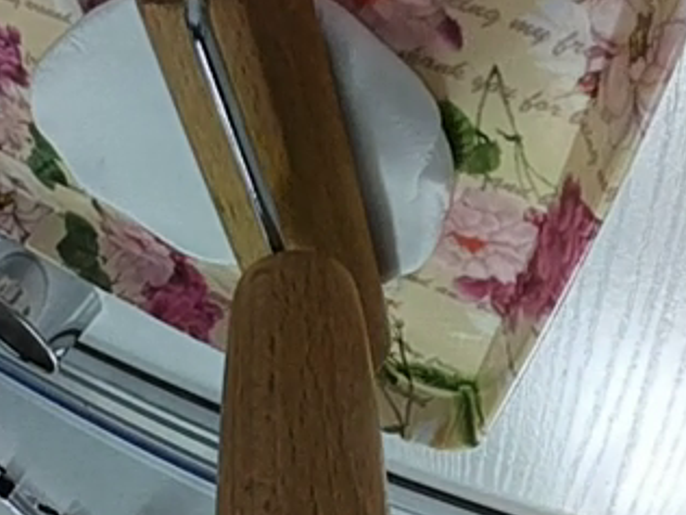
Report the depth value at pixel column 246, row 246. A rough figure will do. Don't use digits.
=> fourteen centimetres
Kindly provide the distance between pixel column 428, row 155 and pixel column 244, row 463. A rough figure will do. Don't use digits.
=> seven centimetres
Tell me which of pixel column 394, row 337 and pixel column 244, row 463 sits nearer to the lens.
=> pixel column 244, row 463
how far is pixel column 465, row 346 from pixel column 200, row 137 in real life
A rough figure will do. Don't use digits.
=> eleven centimetres
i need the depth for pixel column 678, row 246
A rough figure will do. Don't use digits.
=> fifteen centimetres
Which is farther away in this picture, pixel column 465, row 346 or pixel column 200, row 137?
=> pixel column 465, row 346
